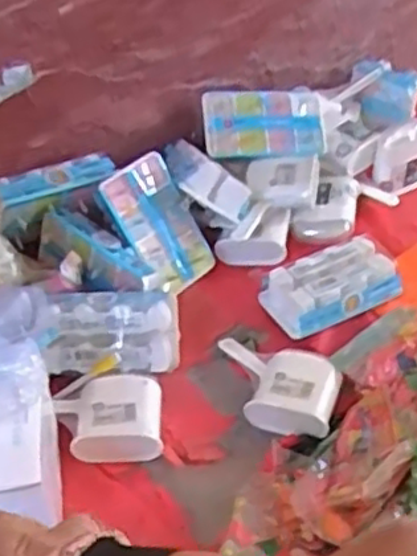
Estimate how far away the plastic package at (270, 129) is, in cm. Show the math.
Endpoints: (203, 124), (324, 124)
Physical size ~ 18.6 cm
Apparent size = 324 - 203 = 121 px
Focal length ~ 800 px
Depth = focal length * physical size / apparent size = 800 * 18.6 / 121 = 123.0 cm
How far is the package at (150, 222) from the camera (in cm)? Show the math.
Endpoints: (122, 168), (189, 286)
Physical size ~ 19.3 cm
Apparent size = sqrt((189 - 122)**2 + (286 - 168)**2) = 136 px
Depth = focal length * physical size / apparent size = 800 * 19.3 / 136 = 113.5 cm
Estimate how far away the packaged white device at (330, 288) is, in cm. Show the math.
Endpoints: (267, 314), (393, 260)
Physical size ~ 19.3 cm
Apparent size = sqrt((393 - 267)**2 + (314 - 260)**2) = 137 px
Depth = focal length * physical size / apparent size = 800 * 19.3 / 137 = 112.7 cm
